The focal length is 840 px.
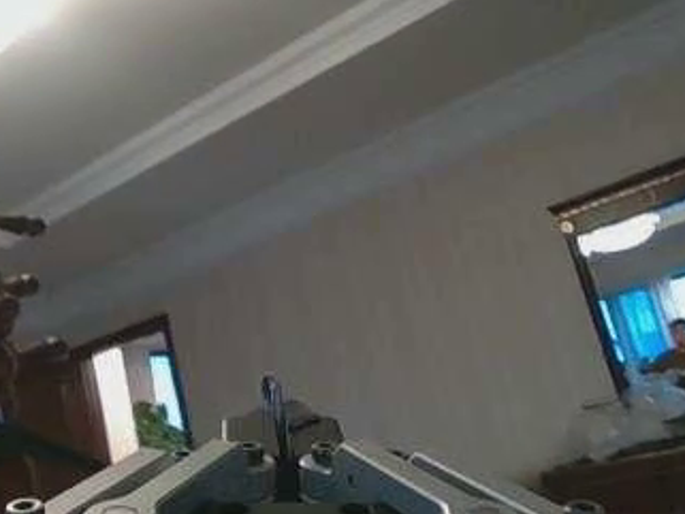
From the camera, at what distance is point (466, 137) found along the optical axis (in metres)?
3.967

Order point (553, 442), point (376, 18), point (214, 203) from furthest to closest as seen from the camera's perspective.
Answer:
point (214, 203), point (553, 442), point (376, 18)

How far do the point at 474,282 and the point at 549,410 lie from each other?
0.641 metres

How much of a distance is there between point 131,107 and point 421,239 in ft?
5.001

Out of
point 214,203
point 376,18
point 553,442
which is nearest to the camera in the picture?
point 376,18

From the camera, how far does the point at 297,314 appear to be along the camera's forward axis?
4.445 meters

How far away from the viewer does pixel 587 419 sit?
10.492 feet

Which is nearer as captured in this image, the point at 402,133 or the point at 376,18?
the point at 376,18

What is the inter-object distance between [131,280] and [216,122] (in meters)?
1.999

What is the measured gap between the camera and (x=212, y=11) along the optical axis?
2.815 meters

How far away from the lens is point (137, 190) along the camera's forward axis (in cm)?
394.9

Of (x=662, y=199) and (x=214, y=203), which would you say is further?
(x=214, y=203)

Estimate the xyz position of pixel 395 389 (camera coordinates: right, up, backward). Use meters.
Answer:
(0.246, -0.639, -4.118)

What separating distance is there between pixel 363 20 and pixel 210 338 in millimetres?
2303

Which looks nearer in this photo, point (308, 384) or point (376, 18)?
point (376, 18)

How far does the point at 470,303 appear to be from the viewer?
3929mm

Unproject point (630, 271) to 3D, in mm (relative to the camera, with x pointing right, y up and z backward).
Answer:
(1142, -58, -3524)

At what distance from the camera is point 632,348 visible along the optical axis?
350.5 centimetres

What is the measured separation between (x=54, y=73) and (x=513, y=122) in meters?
2.026

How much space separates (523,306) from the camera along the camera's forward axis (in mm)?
3792

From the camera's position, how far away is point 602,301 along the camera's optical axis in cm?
357.3

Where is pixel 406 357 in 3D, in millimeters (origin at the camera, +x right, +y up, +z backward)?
(295, -481, -4097)

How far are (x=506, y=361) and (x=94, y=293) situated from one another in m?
2.787
